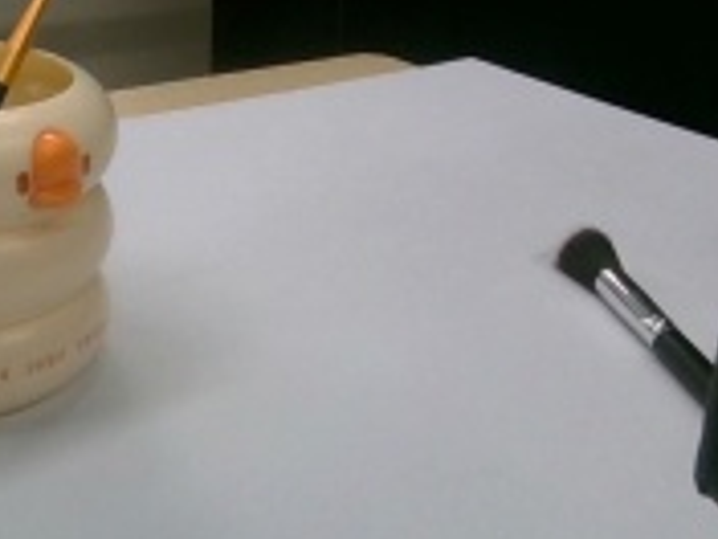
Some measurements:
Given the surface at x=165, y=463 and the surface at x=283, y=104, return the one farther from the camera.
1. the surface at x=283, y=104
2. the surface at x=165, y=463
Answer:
1
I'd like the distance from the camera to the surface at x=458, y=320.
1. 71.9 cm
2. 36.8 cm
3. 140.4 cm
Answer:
2
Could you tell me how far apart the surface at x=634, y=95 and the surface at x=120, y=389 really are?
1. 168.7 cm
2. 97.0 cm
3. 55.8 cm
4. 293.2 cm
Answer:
2
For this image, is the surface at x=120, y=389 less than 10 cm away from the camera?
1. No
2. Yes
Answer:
1
